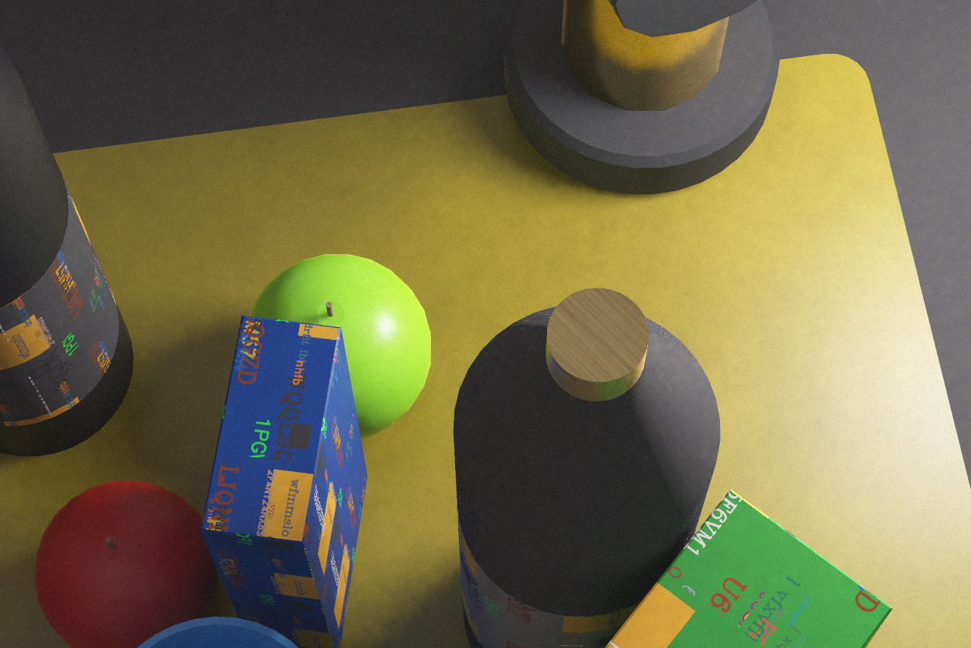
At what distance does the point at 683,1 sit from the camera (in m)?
0.82

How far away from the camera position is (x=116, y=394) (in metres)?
0.92

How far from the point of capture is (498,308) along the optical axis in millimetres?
944

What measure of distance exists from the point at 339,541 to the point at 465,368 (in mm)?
132

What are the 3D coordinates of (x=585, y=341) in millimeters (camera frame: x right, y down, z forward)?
(29, 5, 601)

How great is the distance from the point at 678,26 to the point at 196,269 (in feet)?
0.85

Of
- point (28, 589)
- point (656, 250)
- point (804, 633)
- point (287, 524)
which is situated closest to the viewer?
point (804, 633)

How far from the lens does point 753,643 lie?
0.67m

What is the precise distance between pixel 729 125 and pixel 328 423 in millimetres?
284

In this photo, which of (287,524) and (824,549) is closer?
(287,524)

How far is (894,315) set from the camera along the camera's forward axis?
94.2 cm

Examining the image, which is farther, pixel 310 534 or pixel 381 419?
pixel 381 419

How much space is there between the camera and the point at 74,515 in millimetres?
839

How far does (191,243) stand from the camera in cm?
95.7

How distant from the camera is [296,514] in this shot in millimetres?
726

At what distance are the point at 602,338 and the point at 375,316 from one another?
0.27 m

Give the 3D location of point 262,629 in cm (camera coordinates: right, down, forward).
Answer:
(-8.5, 11.7, 78.3)
